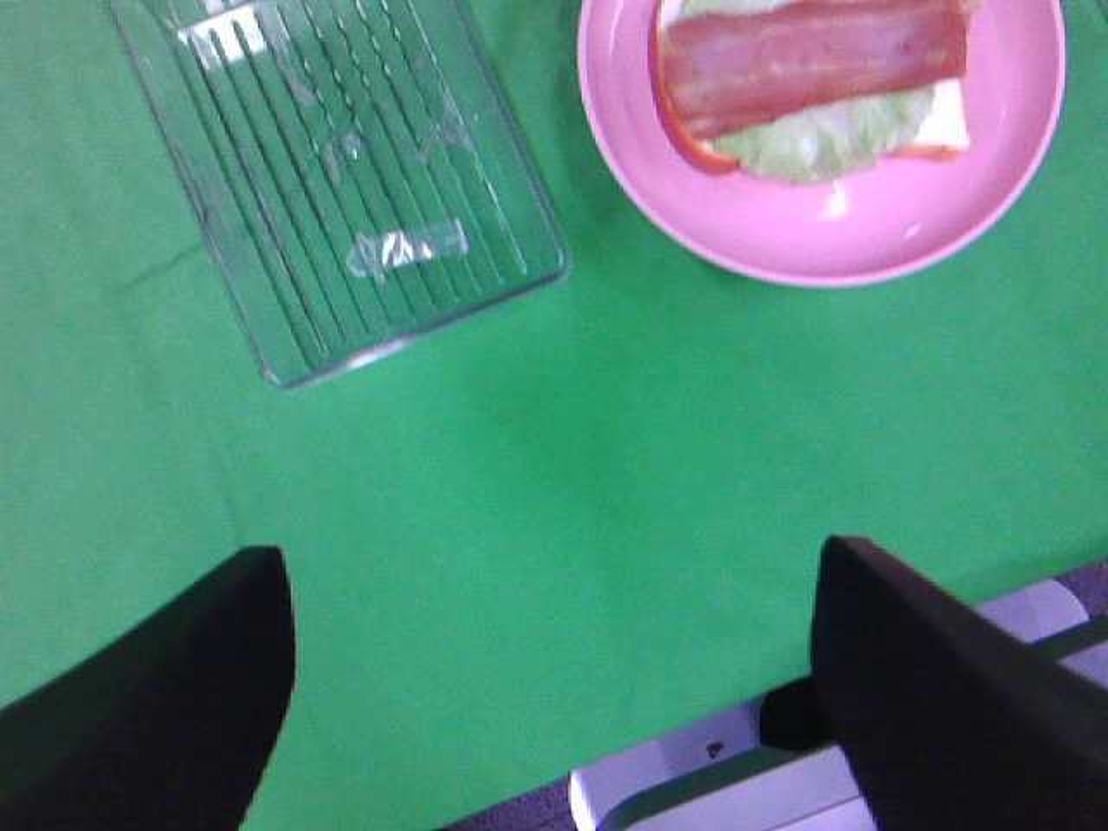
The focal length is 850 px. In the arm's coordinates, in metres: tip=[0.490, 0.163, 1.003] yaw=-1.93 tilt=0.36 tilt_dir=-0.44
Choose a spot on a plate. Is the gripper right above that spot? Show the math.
Plate: pixel (871, 225)
Where the gripper would land: (520, 442)
Error right in the picture ~ 0.159 m
Error up in the picture ~ 0.102 m
Picture right, in the arm's axes = (cos(yaw), sin(yaw)) = (cos(-1.93), sin(-1.93)) = (-0.352, -0.936)
Picture up, in the arm's axes = (-sin(yaw), cos(yaw)) = (0.936, -0.352)
Move = error right * picture right + error up * picture up = 0.159 * (-0.352, -0.936) + 0.102 * (0.936, -0.352) = (0.040, -0.185) m
New position = tip + move = (0.490, 0.163) + (0.040, -0.185) = (0.530, -0.022) m
Distance to move = sqrt(0.040**2 + (-0.185)**2) = 0.189 m
Lined up (within 0.02 m)? 0.189 >= 0.02, so no
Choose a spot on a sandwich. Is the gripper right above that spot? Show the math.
Sandwich: pixel (790, 90)
Where the gripper would land: (520, 442)
Error right in the picture ~ 0.114 m
Error up in the picture ~ 0.155 m
Picture right, in the arm's axes = (cos(yaw), sin(yaw)) = (cos(-1.93), sin(-1.93)) = (-0.352, -0.936)
Picture up, in the arm's axes = (-sin(yaw), cos(yaw)) = (0.936, -0.352)
Move = error right * picture right + error up * picture up = 0.114 * (-0.352, -0.936) + 0.155 * (0.936, -0.352) = (0.105, -0.161) m
New position = tip + move = (0.490, 0.163) + (0.105, -0.161) = (0.595, 0.002) m
Distance to move = sqrt(0.105**2 + (-0.161)**2) = 0.192 m
Lined up (within 0.02 m)? 0.192 >= 0.02, so no
